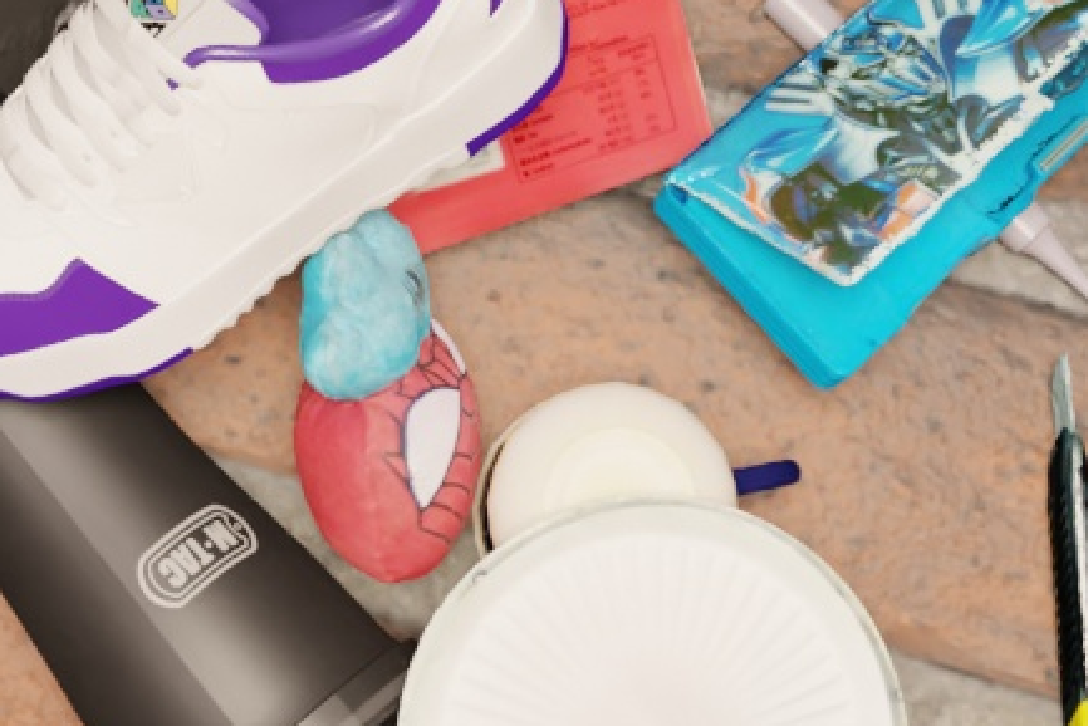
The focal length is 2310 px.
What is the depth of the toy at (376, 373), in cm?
76.1
